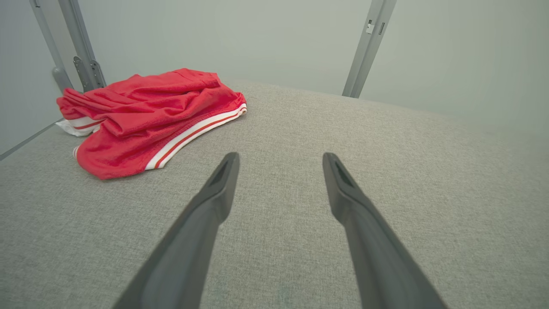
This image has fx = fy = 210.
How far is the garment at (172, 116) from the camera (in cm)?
24.9
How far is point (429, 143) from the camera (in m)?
0.313
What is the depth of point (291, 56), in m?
0.669
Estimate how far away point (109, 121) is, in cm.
21.3
